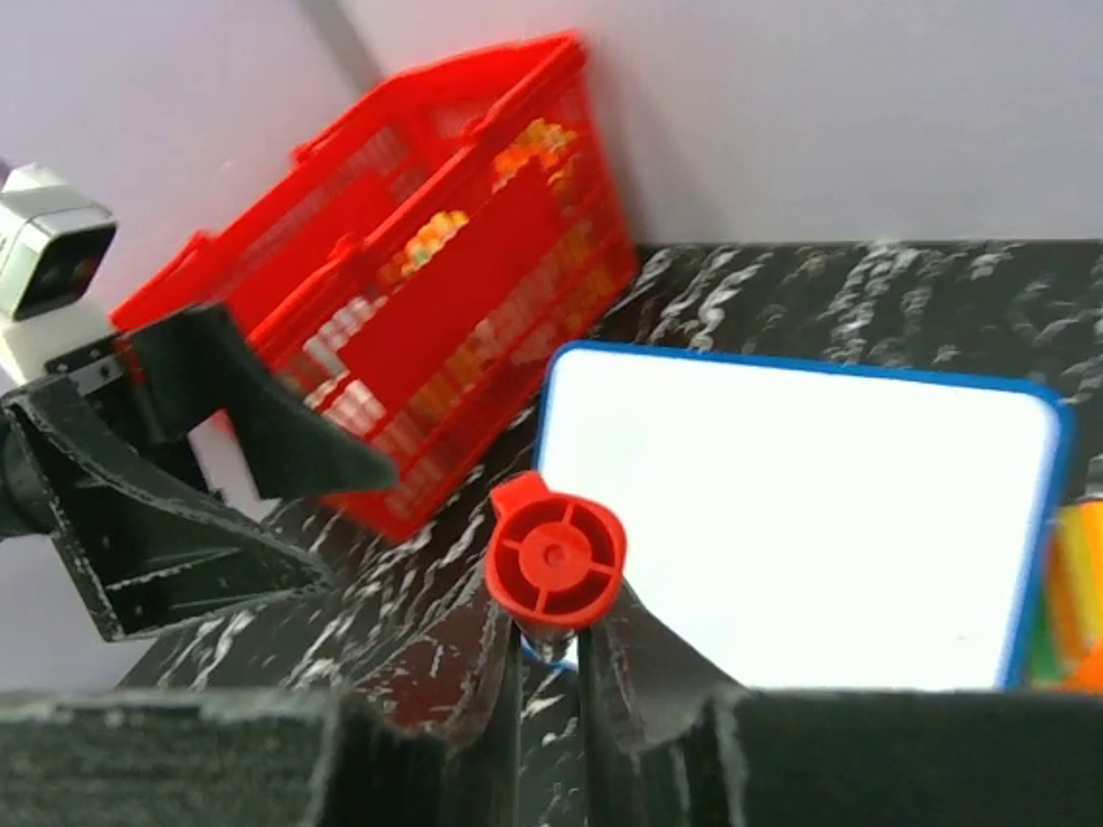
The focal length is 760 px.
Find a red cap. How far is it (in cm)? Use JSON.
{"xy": [556, 554], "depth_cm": 10.2}
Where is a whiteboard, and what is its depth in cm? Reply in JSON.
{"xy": [833, 525], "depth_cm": 37.2}
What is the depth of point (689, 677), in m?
0.08
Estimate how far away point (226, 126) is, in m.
0.76
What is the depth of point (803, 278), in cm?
67.7
